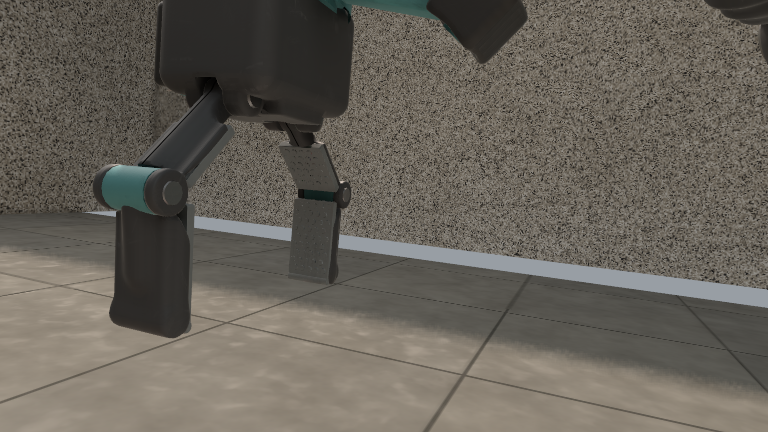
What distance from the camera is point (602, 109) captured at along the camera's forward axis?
237.5 centimetres

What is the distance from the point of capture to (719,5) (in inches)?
12.43

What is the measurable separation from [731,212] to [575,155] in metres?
0.699

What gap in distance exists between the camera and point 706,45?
7.251ft

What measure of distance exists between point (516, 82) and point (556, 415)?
2053mm

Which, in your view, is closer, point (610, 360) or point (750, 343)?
point (610, 360)

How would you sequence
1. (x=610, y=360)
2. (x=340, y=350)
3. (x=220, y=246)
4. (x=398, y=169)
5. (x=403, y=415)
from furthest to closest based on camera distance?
1. (x=398, y=169)
2. (x=220, y=246)
3. (x=610, y=360)
4. (x=340, y=350)
5. (x=403, y=415)

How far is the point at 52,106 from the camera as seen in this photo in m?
2.760

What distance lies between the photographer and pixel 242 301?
49.71 inches

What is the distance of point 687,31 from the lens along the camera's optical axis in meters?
2.235

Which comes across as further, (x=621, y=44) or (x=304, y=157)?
(x=621, y=44)

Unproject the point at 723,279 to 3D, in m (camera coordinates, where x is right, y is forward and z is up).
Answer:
(1.508, 2.217, -0.282)

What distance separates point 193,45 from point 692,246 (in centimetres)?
254.8

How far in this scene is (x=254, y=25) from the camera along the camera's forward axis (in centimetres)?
17.2

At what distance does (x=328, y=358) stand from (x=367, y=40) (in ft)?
7.438

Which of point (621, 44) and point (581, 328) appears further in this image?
point (621, 44)

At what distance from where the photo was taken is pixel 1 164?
100.36 inches

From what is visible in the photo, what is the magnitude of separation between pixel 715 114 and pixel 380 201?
64.79 inches

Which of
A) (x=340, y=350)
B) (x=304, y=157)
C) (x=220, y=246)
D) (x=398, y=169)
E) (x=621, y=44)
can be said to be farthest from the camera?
(x=398, y=169)

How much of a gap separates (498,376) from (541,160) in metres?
1.783

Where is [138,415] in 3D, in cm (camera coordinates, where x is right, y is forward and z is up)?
(-32.2, 65.5, -26.2)

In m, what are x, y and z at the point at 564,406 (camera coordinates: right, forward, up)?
(0.286, 0.791, -0.302)

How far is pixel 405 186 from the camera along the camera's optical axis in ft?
9.038
